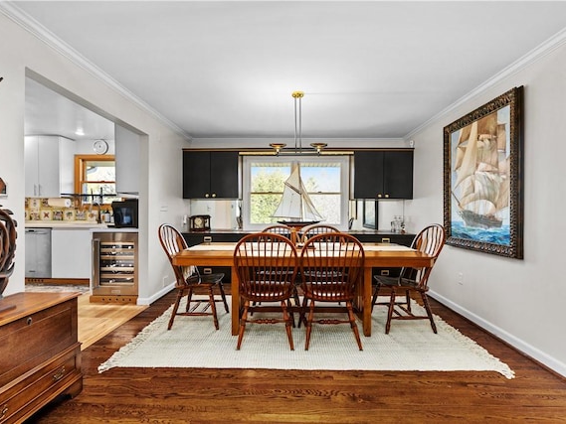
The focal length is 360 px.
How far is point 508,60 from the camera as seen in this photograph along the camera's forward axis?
2912 millimetres

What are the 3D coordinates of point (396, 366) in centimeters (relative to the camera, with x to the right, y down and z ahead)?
(82, 112, 262)

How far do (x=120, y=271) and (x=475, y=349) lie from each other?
3866 mm

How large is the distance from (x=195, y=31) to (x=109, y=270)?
3175 millimetres

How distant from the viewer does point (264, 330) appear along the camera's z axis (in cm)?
335

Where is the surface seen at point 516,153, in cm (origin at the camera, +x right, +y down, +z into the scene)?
(189, -47, 293)

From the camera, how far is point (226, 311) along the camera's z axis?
3.91 meters

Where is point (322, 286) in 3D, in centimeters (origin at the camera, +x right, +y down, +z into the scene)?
(33, 61, 297)

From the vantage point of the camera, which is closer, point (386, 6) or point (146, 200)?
point (386, 6)

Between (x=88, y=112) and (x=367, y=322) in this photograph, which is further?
(x=88, y=112)

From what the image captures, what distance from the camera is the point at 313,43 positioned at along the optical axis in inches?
102

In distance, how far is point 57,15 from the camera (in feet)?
7.40

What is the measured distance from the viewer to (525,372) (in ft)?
8.28

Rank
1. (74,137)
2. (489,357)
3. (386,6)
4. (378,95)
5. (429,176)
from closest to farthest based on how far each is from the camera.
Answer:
(386,6) < (489,357) < (378,95) < (429,176) < (74,137)

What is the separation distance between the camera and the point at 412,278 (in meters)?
3.78

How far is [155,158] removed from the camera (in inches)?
181

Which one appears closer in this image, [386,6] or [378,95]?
[386,6]

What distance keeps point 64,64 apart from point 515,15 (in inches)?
124

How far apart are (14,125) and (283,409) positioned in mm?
2354

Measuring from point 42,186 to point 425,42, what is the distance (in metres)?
5.89

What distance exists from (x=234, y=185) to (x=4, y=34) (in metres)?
3.80

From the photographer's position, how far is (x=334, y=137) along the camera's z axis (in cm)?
594

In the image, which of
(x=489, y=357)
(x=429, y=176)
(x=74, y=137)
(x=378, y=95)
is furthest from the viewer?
(x=74, y=137)
